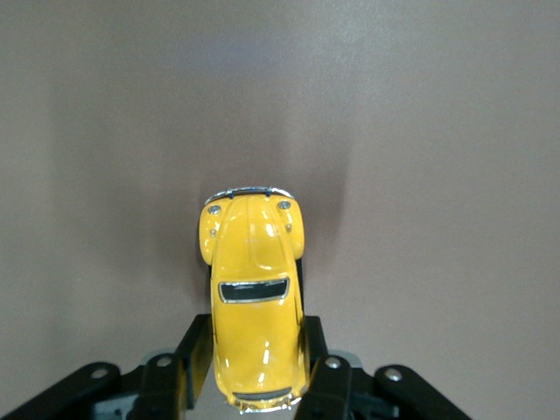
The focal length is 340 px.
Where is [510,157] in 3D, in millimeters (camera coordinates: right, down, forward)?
(112, -27, 165)

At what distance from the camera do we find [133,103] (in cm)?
14.8

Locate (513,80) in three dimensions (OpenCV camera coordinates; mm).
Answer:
(110, -62, 159)

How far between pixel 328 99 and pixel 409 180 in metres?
0.055

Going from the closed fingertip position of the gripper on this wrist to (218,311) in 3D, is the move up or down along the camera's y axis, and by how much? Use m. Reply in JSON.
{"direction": "up", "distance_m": 0.019}

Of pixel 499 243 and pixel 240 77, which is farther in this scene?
pixel 499 243

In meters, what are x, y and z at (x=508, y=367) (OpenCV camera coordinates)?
(0.123, 0.085, 0.182)

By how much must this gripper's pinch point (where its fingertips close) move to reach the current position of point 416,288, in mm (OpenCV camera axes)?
(79, -21, 7)

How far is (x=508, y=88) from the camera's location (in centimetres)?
16.0

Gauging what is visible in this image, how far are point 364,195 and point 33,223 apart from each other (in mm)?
153

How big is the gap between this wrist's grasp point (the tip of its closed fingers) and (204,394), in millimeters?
45

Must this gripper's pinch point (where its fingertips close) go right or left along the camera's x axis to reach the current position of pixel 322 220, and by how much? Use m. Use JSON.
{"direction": "right", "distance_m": 0.030}

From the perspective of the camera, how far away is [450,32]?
154mm

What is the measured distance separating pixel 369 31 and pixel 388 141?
0.163 ft

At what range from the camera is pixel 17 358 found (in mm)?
161

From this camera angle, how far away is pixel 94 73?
145 millimetres

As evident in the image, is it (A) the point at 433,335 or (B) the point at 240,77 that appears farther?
(A) the point at 433,335

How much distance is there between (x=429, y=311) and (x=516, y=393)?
0.238ft

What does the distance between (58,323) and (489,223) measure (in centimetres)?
21.6

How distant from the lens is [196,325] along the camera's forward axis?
5.71 inches

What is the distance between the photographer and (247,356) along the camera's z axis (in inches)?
5.42

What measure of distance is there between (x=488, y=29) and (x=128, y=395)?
20.9 cm

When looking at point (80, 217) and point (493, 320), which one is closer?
point (80, 217)

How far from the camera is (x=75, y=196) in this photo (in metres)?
0.152

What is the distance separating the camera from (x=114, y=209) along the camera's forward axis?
154 millimetres
